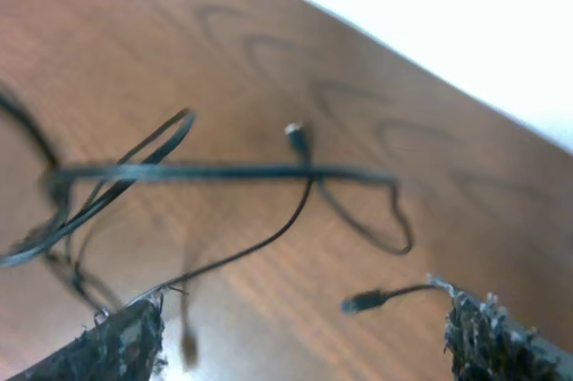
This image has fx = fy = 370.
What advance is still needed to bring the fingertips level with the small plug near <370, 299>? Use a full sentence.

Along where the gripper points, the separation between its tips and the small plug near <370, 299> is 0.224 meters.

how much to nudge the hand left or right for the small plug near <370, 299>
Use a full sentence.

The arm's lateral step to align the jaws with the small plug near <370, 299> is 0.074 meters to the right.

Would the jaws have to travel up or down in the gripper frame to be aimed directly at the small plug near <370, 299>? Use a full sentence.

To aim directly at the small plug near <370, 299>, the end effector must shift, in its own frame, down.

